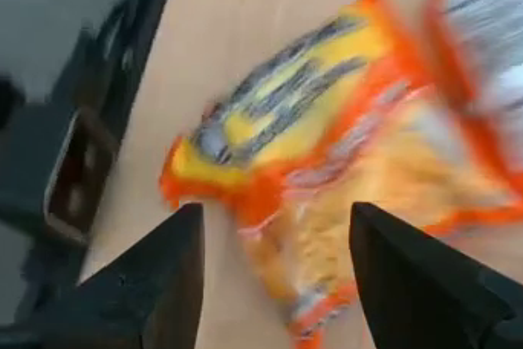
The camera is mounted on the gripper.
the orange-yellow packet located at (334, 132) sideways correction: right by 27 mm
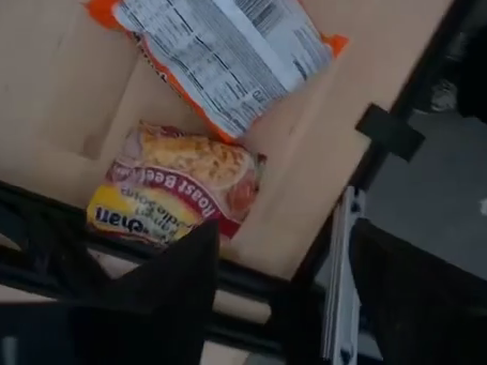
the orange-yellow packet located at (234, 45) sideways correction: left by 24 mm
